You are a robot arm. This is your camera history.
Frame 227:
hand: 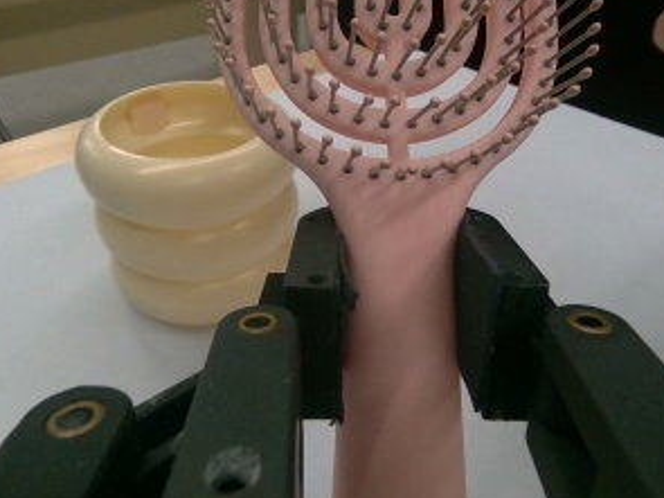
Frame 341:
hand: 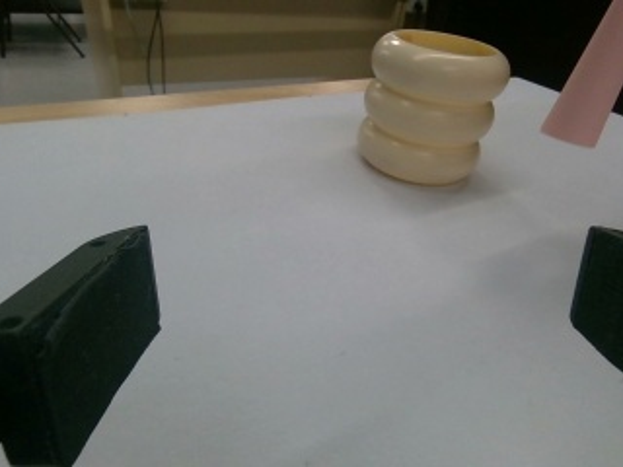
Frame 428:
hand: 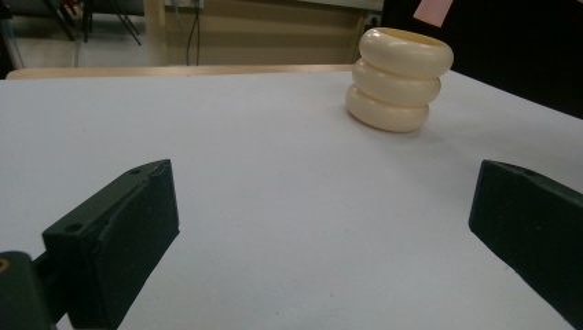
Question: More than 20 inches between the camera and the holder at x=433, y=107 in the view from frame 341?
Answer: No

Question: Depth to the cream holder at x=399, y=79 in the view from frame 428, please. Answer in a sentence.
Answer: The cream holder at x=399, y=79 in the view from frame 428 sits about 12.5 inches away.

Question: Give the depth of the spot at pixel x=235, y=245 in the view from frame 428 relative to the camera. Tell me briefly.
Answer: 7.1 inches or so.

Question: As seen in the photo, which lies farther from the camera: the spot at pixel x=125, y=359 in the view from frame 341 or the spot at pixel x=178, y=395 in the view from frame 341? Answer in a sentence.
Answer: The spot at pixel x=178, y=395 in the view from frame 341 is the more distant one.

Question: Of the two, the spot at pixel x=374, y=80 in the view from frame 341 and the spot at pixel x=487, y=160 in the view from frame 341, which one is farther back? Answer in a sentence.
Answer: The spot at pixel x=487, y=160 in the view from frame 341 is more distant.

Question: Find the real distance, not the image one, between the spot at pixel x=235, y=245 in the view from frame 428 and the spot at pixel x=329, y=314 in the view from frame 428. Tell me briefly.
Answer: Looks like 2.6 inches.

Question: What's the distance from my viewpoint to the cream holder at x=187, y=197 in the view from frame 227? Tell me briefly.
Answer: Roughly 8.1 inches.

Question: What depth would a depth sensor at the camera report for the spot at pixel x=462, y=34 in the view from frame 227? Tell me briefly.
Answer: 3.4 inches, roughly.

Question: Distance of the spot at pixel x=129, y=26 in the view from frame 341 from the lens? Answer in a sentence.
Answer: That's 53.6 inches.

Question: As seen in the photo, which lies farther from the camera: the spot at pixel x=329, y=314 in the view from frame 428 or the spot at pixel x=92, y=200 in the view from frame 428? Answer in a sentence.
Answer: It's the spot at pixel x=329, y=314 in the view from frame 428.

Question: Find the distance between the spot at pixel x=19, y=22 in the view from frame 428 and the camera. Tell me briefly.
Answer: Around 111.3 inches.

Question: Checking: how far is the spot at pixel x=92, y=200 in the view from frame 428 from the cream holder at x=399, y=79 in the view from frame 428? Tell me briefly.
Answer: Around 12.3 inches, point to point.

